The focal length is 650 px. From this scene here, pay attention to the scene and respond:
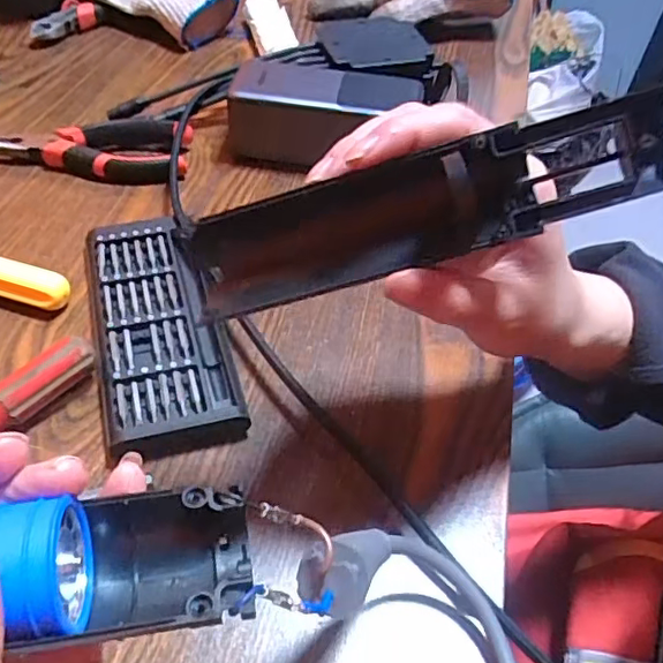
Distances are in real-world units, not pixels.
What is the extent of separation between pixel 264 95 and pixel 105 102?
0.520ft

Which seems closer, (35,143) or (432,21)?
(35,143)

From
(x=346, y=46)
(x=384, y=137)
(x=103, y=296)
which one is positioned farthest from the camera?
(x=346, y=46)

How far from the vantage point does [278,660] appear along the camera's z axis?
24.9 centimetres

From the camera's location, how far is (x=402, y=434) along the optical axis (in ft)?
1.056

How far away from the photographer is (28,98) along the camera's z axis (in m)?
0.503

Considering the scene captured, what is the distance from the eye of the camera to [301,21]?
1.999ft

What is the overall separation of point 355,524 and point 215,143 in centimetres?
30.4

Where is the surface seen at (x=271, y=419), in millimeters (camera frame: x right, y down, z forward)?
(-30, 43, 321)

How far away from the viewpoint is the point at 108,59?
543 mm

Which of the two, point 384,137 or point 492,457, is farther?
point 492,457

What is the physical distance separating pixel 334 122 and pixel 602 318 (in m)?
0.232

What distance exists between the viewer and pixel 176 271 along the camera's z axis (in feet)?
1.204

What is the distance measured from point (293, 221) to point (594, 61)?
1470 millimetres

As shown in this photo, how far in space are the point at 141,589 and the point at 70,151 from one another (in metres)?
0.358

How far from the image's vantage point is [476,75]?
0.560 metres

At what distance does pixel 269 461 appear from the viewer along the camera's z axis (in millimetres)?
306

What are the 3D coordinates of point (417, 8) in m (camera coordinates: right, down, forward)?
(0.073, -0.273, 0.561)

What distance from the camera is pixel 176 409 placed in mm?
308

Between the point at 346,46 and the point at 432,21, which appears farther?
the point at 432,21

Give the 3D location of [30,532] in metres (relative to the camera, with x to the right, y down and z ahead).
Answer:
(-0.068, 0.045, 0.144)

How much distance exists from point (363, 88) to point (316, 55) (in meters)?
0.064

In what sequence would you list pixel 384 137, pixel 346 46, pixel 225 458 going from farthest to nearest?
pixel 346 46, pixel 225 458, pixel 384 137
